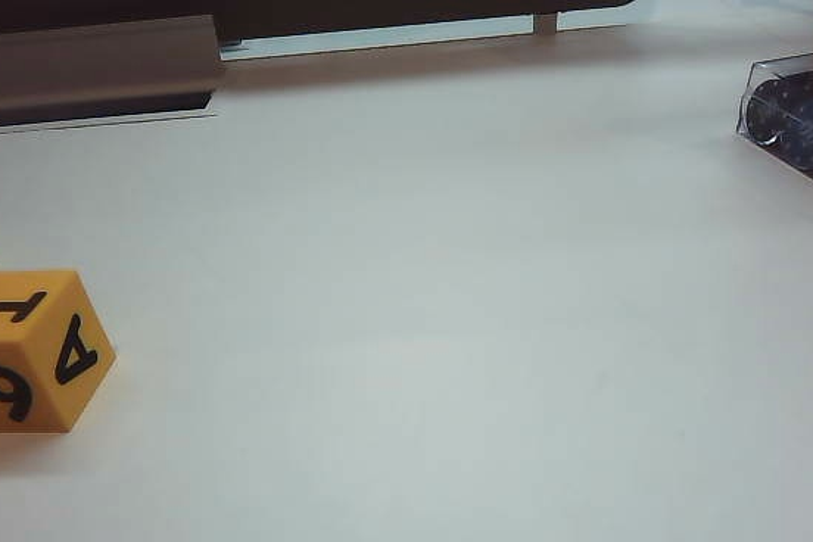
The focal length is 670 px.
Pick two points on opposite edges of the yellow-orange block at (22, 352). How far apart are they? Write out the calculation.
Real size ≈ 6.8 cm
Edge pixels: (22, 273), (22, 432)
Apparent size = 432 − 273 = 159 px
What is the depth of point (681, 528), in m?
0.229
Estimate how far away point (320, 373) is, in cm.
30.5
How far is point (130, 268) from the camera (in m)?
0.390
